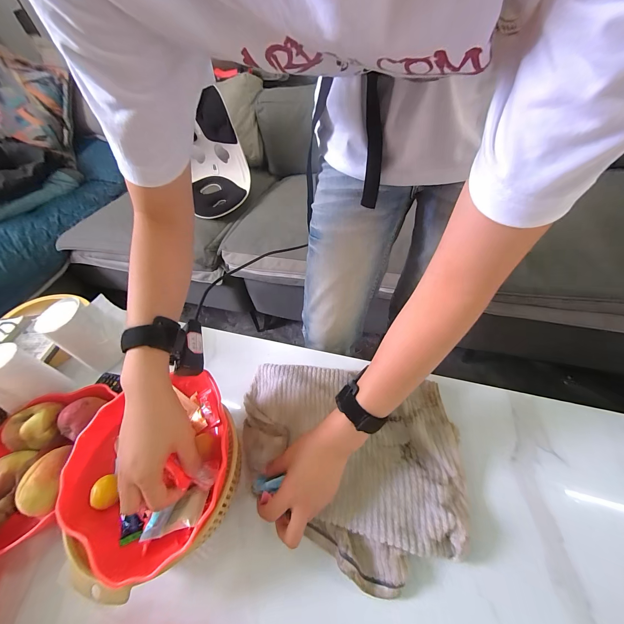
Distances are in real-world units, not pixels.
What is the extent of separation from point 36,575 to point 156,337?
0.341m

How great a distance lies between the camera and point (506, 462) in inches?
13.79

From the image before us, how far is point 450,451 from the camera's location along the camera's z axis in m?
0.338

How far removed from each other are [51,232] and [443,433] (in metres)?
1.549

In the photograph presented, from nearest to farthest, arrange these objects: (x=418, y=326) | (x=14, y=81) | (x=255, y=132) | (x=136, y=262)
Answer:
(x=418, y=326) < (x=136, y=262) < (x=255, y=132) < (x=14, y=81)

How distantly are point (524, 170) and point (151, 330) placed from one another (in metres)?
0.345

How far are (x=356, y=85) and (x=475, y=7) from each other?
0.741 ft

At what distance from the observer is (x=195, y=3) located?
0.548ft

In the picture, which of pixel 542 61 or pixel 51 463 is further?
pixel 51 463

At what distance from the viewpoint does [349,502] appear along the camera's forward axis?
12.79 inches

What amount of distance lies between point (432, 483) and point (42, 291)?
140.5cm

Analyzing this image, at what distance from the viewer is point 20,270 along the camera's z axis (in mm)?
1004

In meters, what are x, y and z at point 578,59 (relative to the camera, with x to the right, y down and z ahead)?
(0.120, -0.114, 0.119)

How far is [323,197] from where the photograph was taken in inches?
16.52

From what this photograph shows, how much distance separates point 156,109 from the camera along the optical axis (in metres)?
0.228

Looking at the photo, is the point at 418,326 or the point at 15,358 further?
the point at 15,358

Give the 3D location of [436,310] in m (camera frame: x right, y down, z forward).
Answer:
(0.117, -0.001, 0.248)

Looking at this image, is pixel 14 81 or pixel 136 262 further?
pixel 14 81

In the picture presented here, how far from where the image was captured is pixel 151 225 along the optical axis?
302mm

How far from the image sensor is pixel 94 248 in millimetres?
1095

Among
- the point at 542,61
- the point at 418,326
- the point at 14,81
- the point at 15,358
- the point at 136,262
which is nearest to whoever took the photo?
the point at 542,61

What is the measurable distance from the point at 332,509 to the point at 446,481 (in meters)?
0.145

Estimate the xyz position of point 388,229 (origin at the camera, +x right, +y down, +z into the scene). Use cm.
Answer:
(12.7, -13.8, 44.0)
